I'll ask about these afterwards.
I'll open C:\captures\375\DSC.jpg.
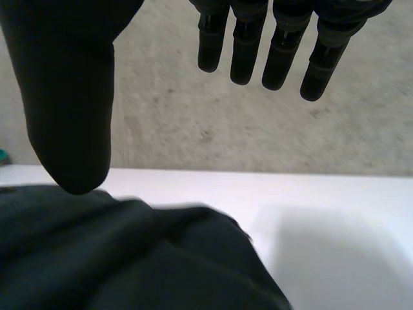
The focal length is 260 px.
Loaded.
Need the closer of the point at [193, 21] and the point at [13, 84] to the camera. point at [193, 21]
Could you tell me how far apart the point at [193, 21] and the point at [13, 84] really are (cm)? 44.5
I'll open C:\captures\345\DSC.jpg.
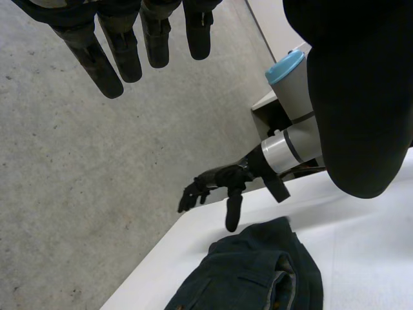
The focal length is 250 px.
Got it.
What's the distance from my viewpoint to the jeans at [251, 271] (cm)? 35.1
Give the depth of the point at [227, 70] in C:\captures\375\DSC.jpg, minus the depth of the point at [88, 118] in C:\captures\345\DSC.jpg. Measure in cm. -26.8
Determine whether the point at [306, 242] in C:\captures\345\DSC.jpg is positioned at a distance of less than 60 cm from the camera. Yes.
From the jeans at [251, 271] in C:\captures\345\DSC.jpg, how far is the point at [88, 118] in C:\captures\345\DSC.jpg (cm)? 62.4
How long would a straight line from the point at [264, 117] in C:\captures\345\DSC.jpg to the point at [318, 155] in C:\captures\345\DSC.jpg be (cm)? 127.4
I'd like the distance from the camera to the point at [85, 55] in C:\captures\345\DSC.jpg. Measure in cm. 15.0
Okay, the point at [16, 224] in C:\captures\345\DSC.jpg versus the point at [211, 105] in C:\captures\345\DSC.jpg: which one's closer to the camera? point at [16, 224] in C:\captures\345\DSC.jpg
